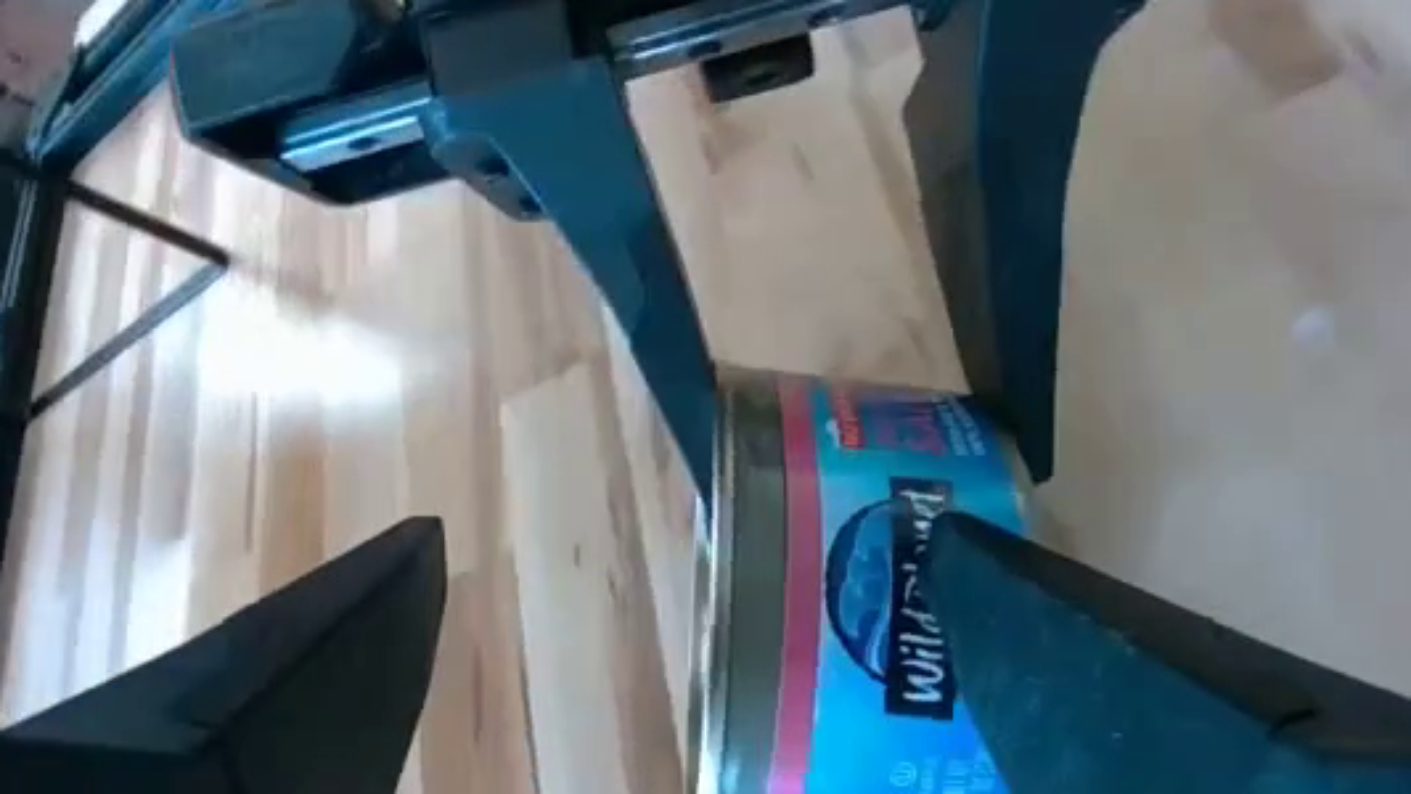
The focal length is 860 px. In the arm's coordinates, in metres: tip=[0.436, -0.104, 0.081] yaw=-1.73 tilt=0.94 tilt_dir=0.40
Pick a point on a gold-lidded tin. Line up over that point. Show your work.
Gold-lidded tin: pixel (845, 787)
Going straight down, the gripper lands at: (929, 640)
Error right in the picture: about 0.009 m, after correcting for the viewing angle (in raw pixels, the point is left of the landing spot)
Error up in the picture: about -0.027 m
Picture right, in the arm's axes = (cos(yaw), sin(yaw)) = (cos(-1.73), sin(-1.73)) = (-0.159, -0.987)
Picture up, in the arm's axes = (-sin(yaw), cos(yaw)) = (0.987, -0.159)
Move = error right * picture right + error up * picture up = 0.009 * (-0.159, -0.987) + (-0.027) * (0.987, -0.159) = (-0.028, -0.005) m
Goal = tip + move = (0.436, -0.104) + (-0.028, -0.005) = (0.408, -0.109) m
Length of the move = sqrt((-0.028)^2 + (-0.005)^2) = 0.028 m
Lined up to begin with (within 0.02 m)? 0.028 >= 0.02, so no
